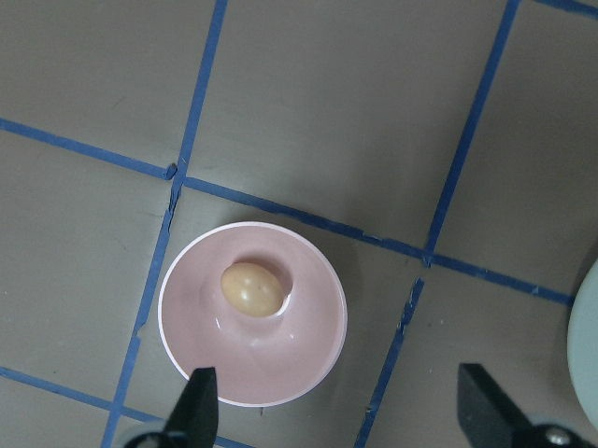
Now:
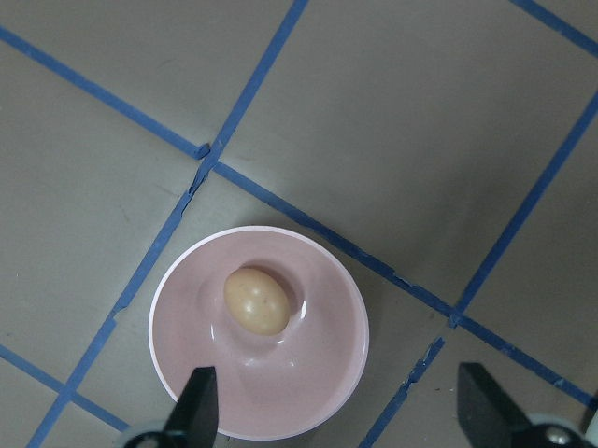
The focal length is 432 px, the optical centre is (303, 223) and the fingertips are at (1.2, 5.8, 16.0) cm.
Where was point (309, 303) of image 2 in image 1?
[297, 279]
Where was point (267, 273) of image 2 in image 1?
[254, 262]
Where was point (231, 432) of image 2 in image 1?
[253, 403]
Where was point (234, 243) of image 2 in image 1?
[216, 244]
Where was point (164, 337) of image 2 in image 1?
[178, 340]
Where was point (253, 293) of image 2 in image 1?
[246, 283]
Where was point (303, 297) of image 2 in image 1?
[290, 275]
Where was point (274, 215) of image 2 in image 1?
[246, 210]
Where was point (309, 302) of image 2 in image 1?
[297, 278]
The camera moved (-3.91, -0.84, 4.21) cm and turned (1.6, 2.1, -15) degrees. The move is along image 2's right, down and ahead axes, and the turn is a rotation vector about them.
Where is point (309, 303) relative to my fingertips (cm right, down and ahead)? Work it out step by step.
Match in image 1: (297, 279)
Lens distortion: small
Without the rotation = (297, 279) rotated by (-1.6, -2.1, 15) degrees = (265, 286)
Shift in x = 265 - 309 = -44 px
Pixels from centre = 265 - 303 = -38 px
Depth = (focal length × move right - pixels from centre × move ahead) / shift = (432 × (-3.91) - (-38) × 4.21) / (-44) = (-1689.12 - (-159.98)) / (-44) = -1529.14 / (-44) = 34.8 cm
Right of the camera = (x - centre x) × depth / focal length = (309 - 303) × 34.8 / 432 = 0.5 cm
Down from the camera = (y - centre y) × depth / focal length = (303 - 223) × 34.8 / 432 = 6.4 cm
From the fingertips = (right, down, depth) - fingertips = (0.5, 6.4, 34.8) - (1.2, 5.8, 16.0) = (-0.7, 0.6, 18.8) cm
Would closing now pinch that exact spot? no
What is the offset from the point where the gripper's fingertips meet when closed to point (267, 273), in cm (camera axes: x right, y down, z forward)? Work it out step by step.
Match in image 1: (254, 262)
Lens distortion: small
Without the rotation = (254, 262) rotated by (-1.6, -2.1, 15) degrees = (228, 258)
Shift in x = 228 - 267 = -39 px
Pixels from centre = 228 - 303 = -75 px
Depth = (focal length × move right - pixels from centre × move ahead) / shift = (432 × (-3.91) - (-75) × 4.21) / (-39) = (-1689.12 - (-315.75)) / (-39) = -1373.37 / (-39) = 35.2 cm
Right of the camera = (x - centre x) × depth / focal length = (267 - 303) × 35.2 / 432 = -2.9 cm
Down from the camera = (y - centre y) × depth / focal length = (273 - 223) × 35.2 / 432 = 4.1 cm
From the fingertips = (right, down, depth) - fingertips = (-2.9, 4.1, 35.2) - (1.2, 5.8, 16.0) = (-4.1, -1.7, 19.2) cm
Would closing now pinch that exact spot? no
